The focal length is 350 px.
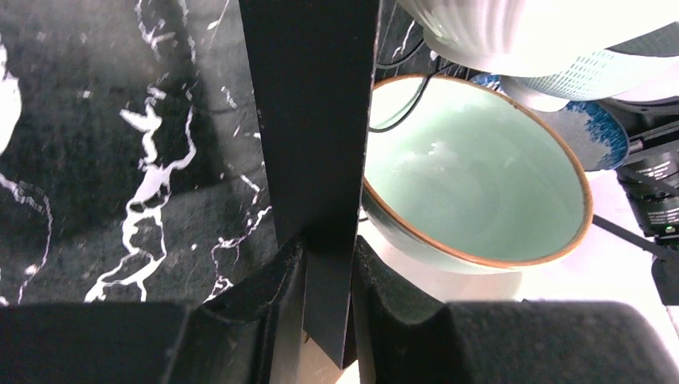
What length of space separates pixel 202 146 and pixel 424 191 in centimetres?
15.2

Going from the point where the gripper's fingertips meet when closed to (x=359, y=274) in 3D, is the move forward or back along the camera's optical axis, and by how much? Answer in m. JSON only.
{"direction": "back", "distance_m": 0.044}

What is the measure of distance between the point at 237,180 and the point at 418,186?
0.418 ft

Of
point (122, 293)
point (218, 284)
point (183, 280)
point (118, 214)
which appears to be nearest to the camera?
point (118, 214)

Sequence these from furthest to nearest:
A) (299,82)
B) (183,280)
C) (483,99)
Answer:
(483,99) → (183,280) → (299,82)

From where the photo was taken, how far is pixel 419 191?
0.24 meters

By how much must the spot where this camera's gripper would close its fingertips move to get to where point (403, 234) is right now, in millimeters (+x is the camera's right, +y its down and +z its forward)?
(39, 2, 29)

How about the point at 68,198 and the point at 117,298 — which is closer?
the point at 68,198

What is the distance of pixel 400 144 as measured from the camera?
0.24m

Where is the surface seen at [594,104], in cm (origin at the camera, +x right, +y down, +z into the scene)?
(29.0, -10.1, 37.9)

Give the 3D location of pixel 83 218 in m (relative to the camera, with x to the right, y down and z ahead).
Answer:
(-0.089, 0.008, 0.122)

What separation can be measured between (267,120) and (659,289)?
1.710 ft

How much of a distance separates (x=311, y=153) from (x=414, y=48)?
14.3cm

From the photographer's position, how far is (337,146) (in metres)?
0.10

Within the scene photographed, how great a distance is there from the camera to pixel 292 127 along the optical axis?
0.11 metres

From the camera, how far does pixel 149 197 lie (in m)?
0.14

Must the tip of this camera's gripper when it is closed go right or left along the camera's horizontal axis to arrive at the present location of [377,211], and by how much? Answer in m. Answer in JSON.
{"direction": "right", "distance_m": 0.026}

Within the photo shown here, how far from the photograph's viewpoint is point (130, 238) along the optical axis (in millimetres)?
140

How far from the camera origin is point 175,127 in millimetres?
130

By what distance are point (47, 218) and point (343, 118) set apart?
0.10m

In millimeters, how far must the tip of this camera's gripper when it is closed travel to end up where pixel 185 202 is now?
64

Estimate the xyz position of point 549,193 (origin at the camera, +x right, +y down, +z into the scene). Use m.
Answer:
(0.134, -0.001, 0.212)

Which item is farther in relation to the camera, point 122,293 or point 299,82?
point 122,293

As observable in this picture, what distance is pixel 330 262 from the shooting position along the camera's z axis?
135mm

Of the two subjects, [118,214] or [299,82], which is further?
[118,214]

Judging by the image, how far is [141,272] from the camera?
15.3 centimetres

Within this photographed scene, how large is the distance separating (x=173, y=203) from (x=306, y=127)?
77 millimetres
